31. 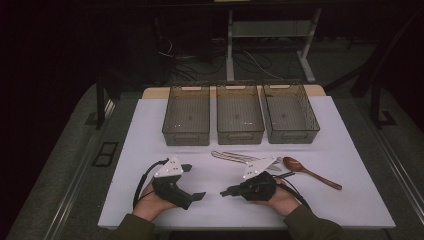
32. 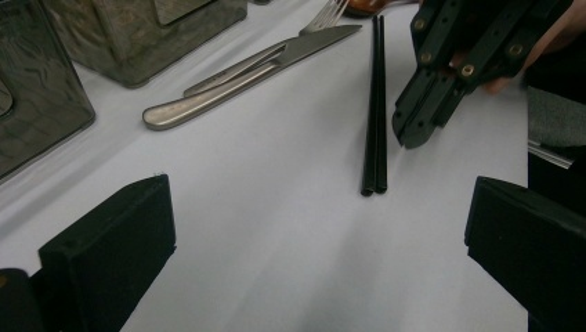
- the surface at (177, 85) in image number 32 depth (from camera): 22 cm
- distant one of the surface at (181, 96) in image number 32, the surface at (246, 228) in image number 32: the surface at (181, 96) in image number 32
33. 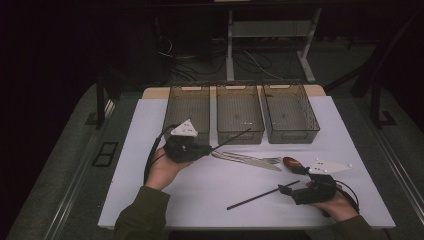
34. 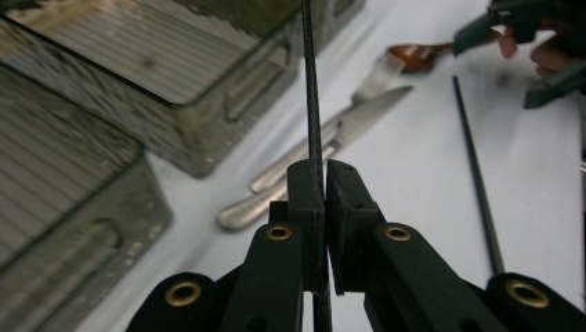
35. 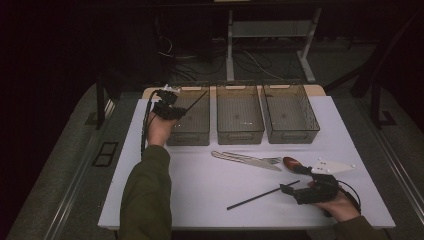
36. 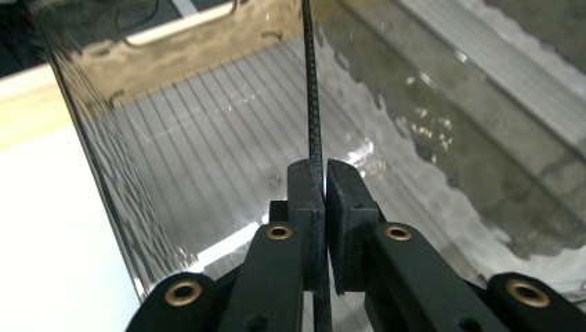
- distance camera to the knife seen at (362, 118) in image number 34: 27 cm
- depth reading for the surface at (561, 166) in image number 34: 27 cm
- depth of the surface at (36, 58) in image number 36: 24 cm
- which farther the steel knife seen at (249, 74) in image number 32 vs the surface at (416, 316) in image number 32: the steel knife seen at (249, 74) in image number 32
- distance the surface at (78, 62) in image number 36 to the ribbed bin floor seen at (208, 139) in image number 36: 10 cm
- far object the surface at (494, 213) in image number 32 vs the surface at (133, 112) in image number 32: the surface at (133, 112) in image number 32
